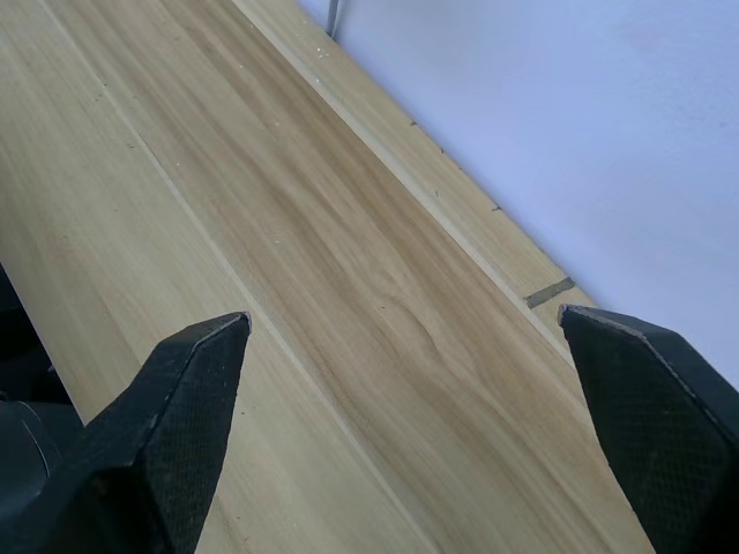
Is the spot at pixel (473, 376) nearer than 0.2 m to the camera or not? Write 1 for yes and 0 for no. 0
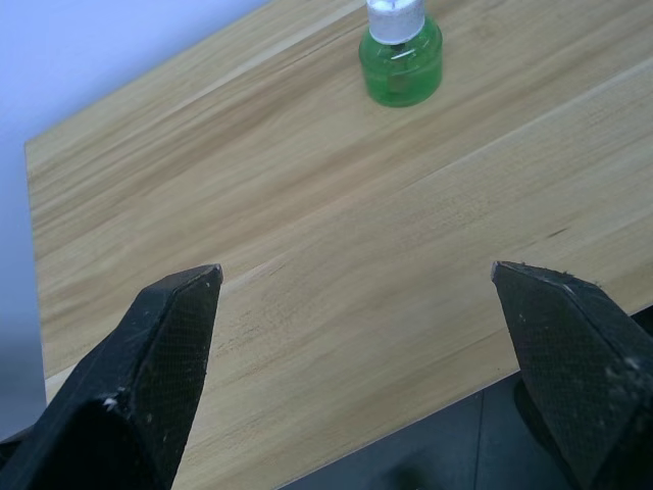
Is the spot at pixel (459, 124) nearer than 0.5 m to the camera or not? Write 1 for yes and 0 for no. 1
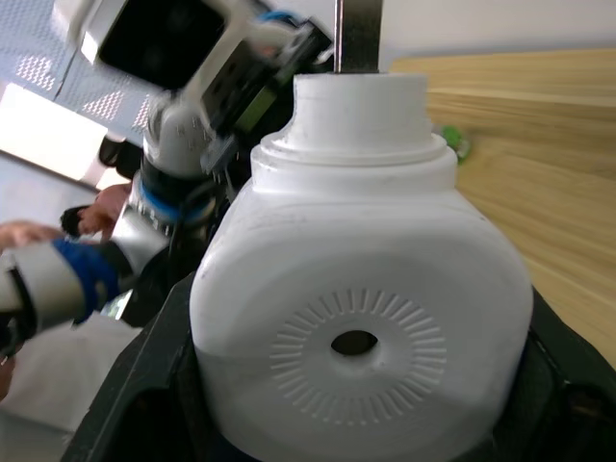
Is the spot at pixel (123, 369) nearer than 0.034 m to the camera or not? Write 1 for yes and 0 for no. 0
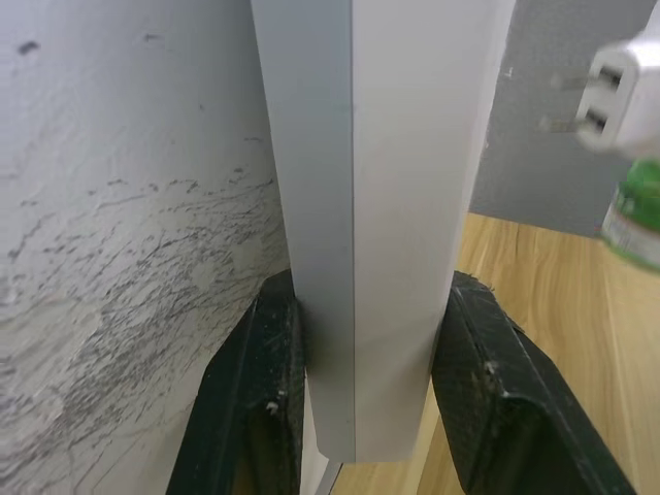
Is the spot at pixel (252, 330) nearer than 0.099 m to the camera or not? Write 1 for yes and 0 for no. 1
